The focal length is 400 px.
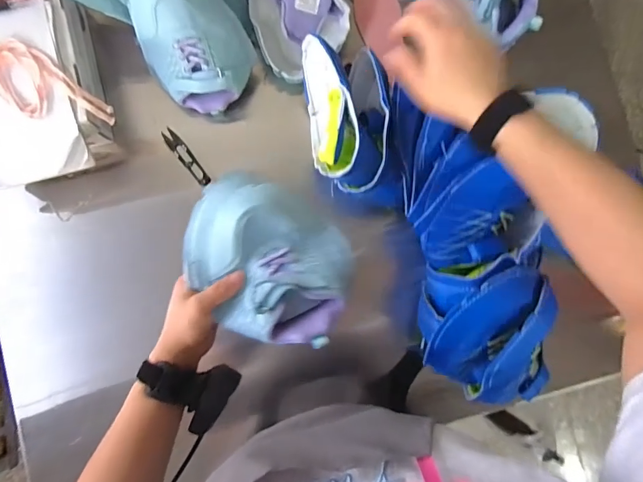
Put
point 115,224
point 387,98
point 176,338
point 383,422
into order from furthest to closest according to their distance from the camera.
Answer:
point 115,224 → point 387,98 → point 176,338 → point 383,422

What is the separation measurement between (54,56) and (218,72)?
7.94 inches

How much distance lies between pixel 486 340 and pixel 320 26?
0.500m

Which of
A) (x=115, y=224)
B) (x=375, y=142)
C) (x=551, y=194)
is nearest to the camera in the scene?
(x=551, y=194)

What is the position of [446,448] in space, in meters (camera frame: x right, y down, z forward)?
(0.085, 0.141, 0.274)

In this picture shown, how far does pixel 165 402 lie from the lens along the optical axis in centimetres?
40.4

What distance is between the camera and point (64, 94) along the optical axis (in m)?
0.510

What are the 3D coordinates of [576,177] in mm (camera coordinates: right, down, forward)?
(205, -52, 325)

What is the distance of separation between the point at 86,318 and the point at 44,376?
23.9 cm

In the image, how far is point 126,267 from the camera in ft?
5.456

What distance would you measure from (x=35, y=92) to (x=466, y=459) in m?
0.607

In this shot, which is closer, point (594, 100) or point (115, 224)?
point (594, 100)

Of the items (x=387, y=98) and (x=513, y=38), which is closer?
(x=387, y=98)

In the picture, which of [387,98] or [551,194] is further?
[387,98]

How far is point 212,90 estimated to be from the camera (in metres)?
0.568

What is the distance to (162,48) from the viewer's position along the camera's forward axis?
54.4 centimetres

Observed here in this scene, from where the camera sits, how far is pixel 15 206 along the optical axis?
123.1 cm

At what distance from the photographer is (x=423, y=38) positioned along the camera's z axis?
351mm

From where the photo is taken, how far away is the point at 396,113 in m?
0.476

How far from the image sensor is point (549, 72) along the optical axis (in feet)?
2.315

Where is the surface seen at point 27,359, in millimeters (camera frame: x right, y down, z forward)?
(-1037, 419, 1424)

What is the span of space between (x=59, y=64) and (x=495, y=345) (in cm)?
64.2

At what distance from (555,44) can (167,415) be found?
81.5cm
